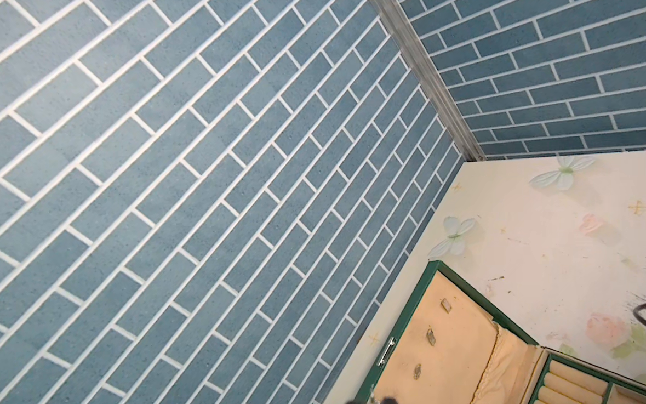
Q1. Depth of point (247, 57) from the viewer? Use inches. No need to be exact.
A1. around 24 in

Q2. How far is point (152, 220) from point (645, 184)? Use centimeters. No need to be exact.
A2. around 74 cm

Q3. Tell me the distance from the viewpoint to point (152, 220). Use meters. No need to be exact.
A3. around 0.55 m

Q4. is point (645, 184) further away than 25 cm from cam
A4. yes

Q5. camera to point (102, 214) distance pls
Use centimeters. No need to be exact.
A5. around 52 cm

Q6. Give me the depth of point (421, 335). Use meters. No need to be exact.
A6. around 0.41 m

